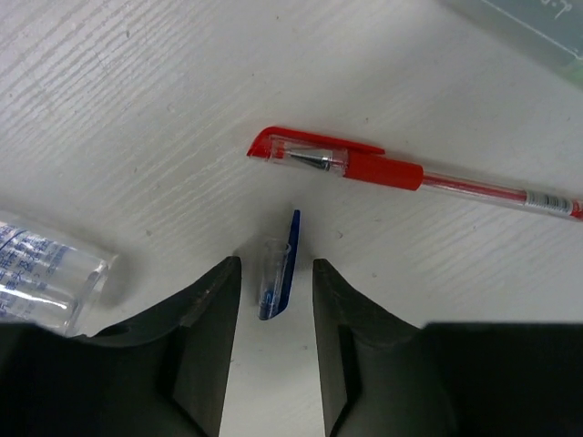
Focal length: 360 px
excess range of the surface at (309, 367) relative to the surface at (79, 380): 130 mm
measured depth of the surface at (193, 59): 118 mm
the surface at (348, 165) observed depth: 129 mm
depth to the surface at (281, 181): 137 mm
